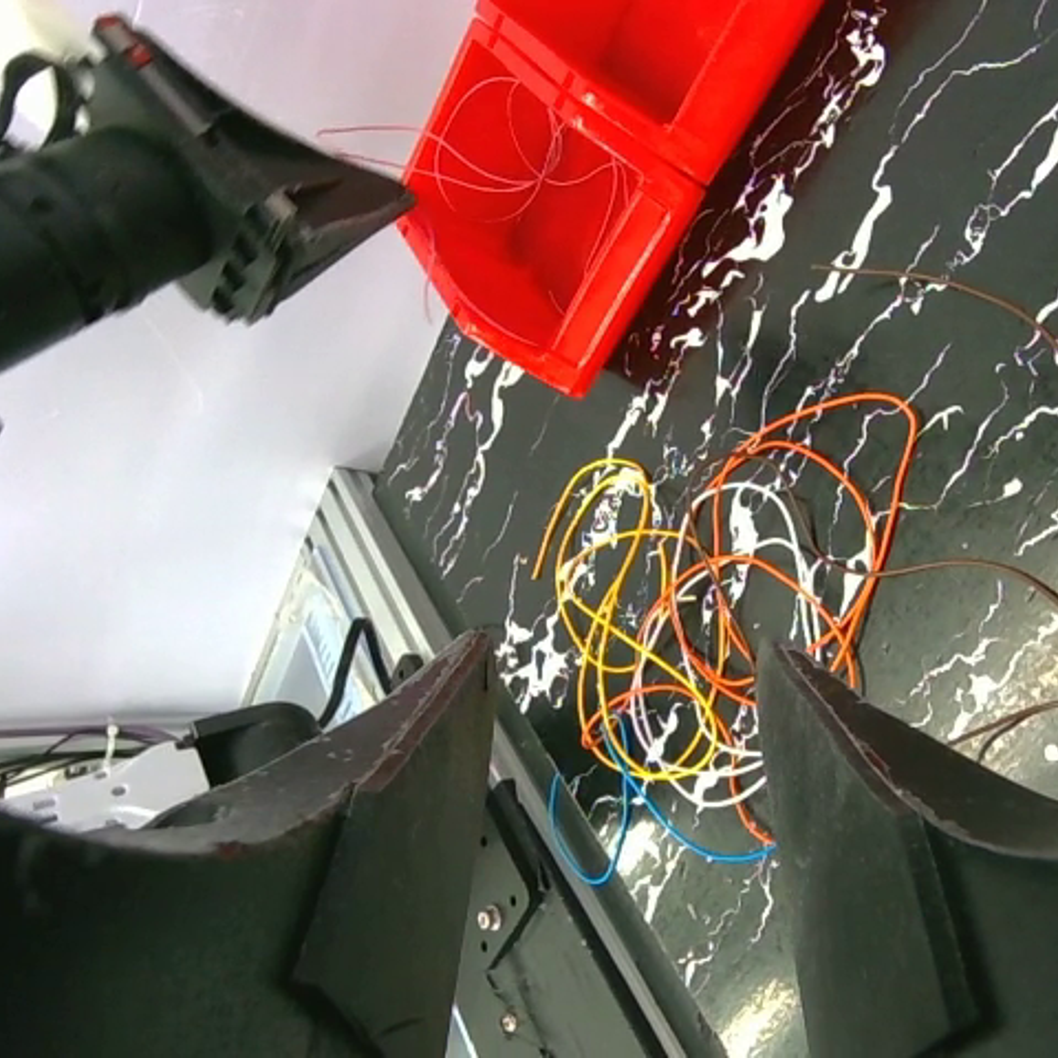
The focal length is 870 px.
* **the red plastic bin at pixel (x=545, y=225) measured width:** 11.9 cm
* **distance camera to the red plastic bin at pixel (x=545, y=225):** 52.4 cm
